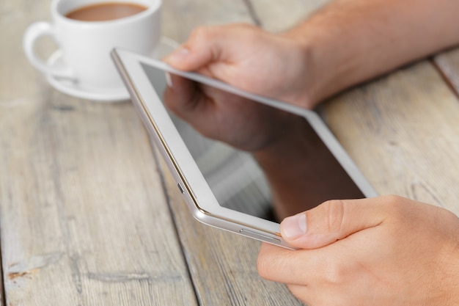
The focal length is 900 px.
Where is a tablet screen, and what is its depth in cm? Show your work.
Pixel: (247, 172)
Opposite edges: (144, 68), (364, 196)
Apparent size = sqrt((364 - 144)^2 + (196 - 68)^2) = 255 px
True size ≈ 18.0 cm
Distance = focal length * true size / apparent size = 900 * 18.0 / 255 = 63.5 cm
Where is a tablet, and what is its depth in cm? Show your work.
Pixel: (219, 163)
Opposite edges: (111, 55), (373, 196)
Apparent size = sqrt((373 - 111)^2 + (196 - 55)^2) = 298 px
True size ≈ 20.8 cm
Distance = focal length * true size / apparent size = 900 * 20.8 / 298 = 62.8 cm
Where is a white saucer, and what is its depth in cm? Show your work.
Pixel: (100, 93)
Opposite edges: (56, 89), (178, 45)
Apparent size = sqrt((178 - 56)^2 + (89 - 45)^2) = 130 px
True size ≈ 11.5 cm
Distance = focal length * true size / apparent size = 900 * 11.5 / 130 = 79.6 cm
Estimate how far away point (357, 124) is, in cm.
77.1
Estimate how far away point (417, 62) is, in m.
0.845
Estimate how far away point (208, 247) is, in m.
0.653
